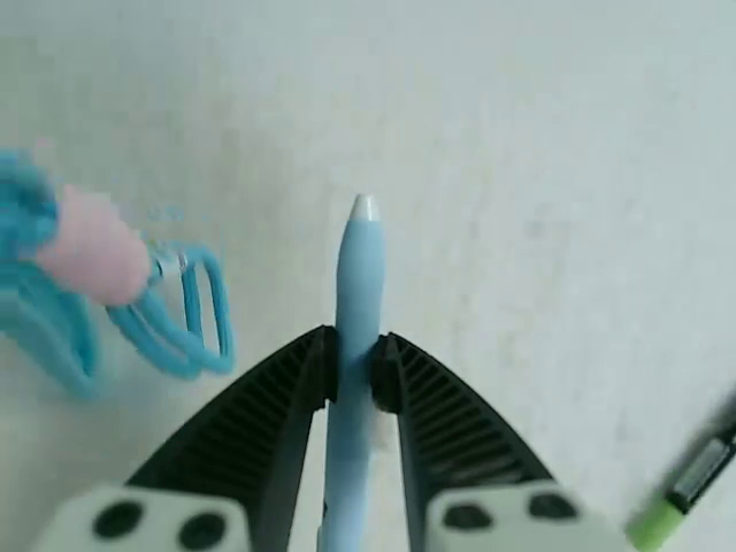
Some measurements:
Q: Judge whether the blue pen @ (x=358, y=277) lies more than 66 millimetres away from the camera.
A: yes
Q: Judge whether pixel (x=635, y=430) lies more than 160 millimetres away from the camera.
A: yes
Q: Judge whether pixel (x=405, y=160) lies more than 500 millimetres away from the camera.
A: no
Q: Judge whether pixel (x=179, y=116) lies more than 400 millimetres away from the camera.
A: no
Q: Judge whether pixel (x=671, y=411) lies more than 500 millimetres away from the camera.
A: no
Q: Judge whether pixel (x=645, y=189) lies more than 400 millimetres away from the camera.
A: no
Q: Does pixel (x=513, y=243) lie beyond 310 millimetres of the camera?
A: no
